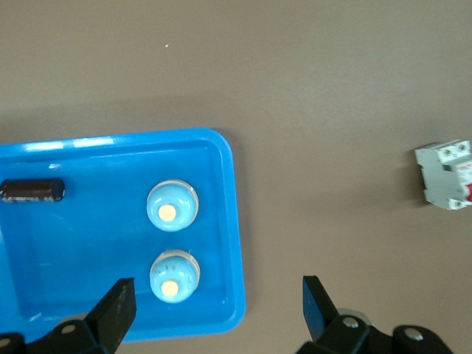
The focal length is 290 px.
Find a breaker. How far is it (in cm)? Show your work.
Position in the image: (445, 162)
Opposite edges: (442, 143), (452, 210)
Span in the image = √((452 − 442)² + (210 − 143)²) = 68 px
Physical span ≈ 8.0 cm
Depth = focal length × physical span / span in the image = 290 × 8.0 / 68 = 34.1 cm
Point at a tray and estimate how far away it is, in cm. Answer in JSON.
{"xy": [66, 248], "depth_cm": 37.5}
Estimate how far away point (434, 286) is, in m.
0.397
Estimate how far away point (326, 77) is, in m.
0.352
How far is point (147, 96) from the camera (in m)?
0.351
